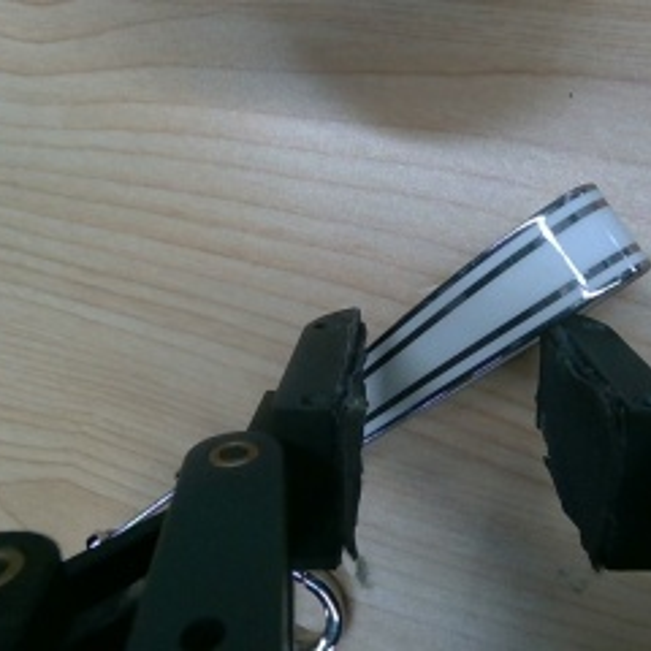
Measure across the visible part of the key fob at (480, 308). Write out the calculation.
True span ≈ 1.9 cm
Opposite edges: (458, 273), (509, 353)
Apparent span = sqrt((509 - 458)^2 + (353 - 273)^2) = 95 px
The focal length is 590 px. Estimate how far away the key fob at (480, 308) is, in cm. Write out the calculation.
Distance from the camera = focal length * true span / apparent span = 590 * 1.9 / 95 = 11.8 cm
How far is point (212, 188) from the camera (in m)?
0.138
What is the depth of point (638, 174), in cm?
11.2
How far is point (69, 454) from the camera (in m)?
0.147
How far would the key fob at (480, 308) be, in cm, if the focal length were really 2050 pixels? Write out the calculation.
Distance from the camera = focal length * true span / apparent span = 2050 * 1.9 / 95 = 41.0 cm
